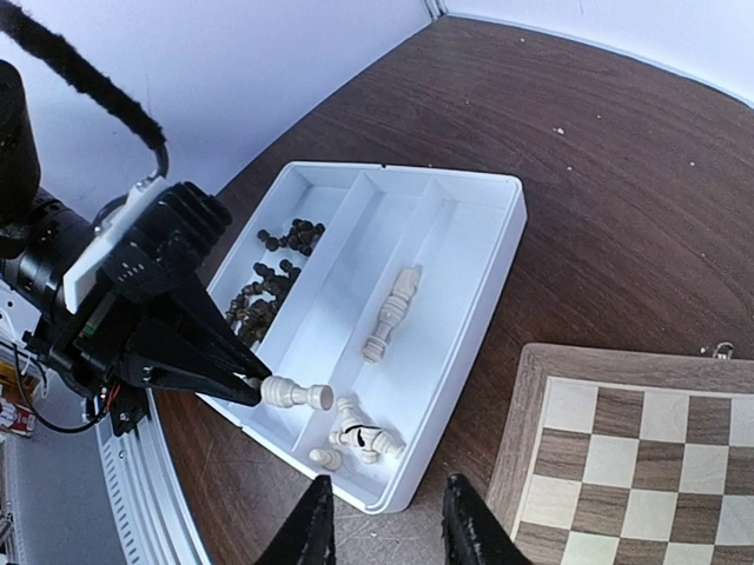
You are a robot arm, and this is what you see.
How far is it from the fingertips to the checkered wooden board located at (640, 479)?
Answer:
approx. 18.0 cm
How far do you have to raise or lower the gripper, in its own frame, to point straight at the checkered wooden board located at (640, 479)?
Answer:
down by 9.0 cm
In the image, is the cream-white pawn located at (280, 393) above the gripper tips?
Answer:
yes
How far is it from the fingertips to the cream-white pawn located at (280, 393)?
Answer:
approx. 11.6 cm
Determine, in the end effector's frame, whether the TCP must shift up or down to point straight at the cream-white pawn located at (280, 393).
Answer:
down
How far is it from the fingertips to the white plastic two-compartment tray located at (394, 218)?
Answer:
approx. 31.2 cm
